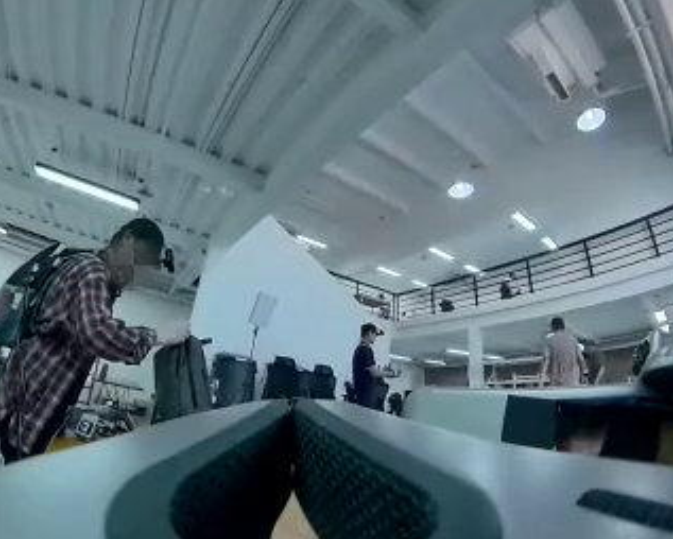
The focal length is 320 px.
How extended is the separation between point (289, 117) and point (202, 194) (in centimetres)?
159.3

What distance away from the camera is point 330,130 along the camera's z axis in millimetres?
2125

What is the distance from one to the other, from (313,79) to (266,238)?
3356 mm

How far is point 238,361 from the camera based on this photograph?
3.912 meters

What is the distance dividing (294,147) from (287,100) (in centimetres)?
42.5

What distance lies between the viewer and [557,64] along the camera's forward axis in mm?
3889

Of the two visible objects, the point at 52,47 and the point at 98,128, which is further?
the point at 98,128

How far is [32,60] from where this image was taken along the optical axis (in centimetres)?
152.2

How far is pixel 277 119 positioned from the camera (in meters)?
2.356

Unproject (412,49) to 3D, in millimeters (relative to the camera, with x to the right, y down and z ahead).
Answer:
(449, -1186, 1526)

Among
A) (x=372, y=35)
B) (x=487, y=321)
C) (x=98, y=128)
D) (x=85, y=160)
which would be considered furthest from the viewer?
(x=487, y=321)

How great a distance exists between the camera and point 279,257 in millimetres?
5203

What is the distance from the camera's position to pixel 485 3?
1.231m

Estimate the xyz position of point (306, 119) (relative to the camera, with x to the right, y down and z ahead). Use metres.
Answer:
(-0.215, -1.180, 2.357)

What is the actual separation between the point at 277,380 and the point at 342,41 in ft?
12.767

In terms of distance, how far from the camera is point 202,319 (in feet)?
12.672

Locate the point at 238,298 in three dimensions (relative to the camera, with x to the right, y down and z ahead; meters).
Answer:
(-1.362, 0.416, 4.357)

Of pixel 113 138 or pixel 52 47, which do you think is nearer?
pixel 52 47

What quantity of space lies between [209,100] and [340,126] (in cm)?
105.0

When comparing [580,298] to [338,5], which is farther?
[580,298]

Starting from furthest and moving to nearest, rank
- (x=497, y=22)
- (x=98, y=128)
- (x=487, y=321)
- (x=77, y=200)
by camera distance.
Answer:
1. (x=487, y=321)
2. (x=77, y=200)
3. (x=98, y=128)
4. (x=497, y=22)

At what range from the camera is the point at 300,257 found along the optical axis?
561.8cm

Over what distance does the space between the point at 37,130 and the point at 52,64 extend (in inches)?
42.43
